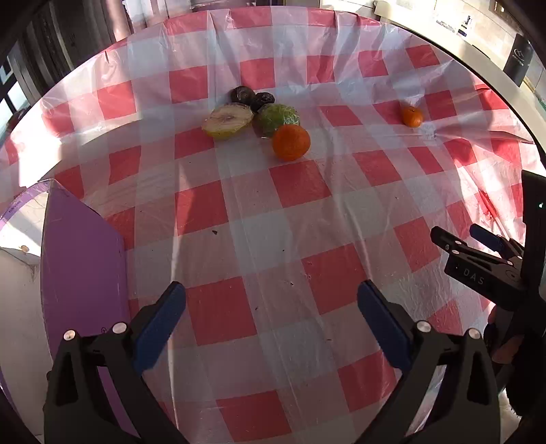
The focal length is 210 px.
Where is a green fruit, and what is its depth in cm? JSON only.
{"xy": [273, 116], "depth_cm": 24.3}
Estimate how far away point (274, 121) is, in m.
0.24
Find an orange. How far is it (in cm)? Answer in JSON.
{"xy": [290, 141], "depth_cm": 21.3}
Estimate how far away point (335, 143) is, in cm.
26.1
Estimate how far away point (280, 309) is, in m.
0.18
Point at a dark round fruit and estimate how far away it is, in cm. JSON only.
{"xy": [262, 97], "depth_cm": 24.9}
